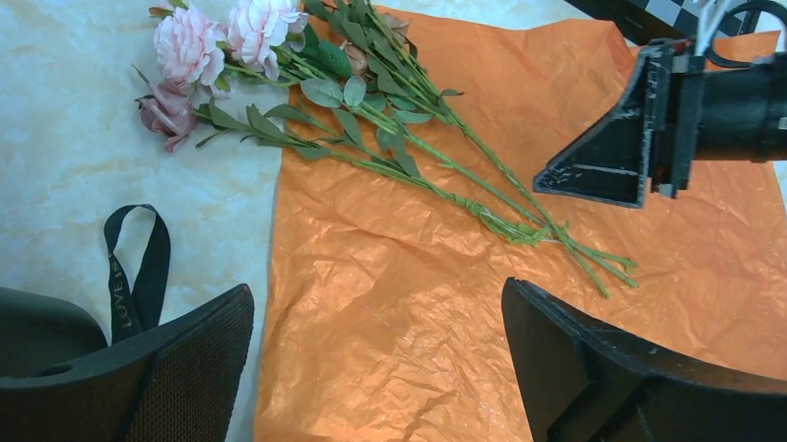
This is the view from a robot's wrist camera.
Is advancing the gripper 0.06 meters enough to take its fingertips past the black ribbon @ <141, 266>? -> No
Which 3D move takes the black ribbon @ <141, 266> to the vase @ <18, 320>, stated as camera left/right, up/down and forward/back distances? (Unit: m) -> 0.01 to the left, 0.02 down, 0.09 back
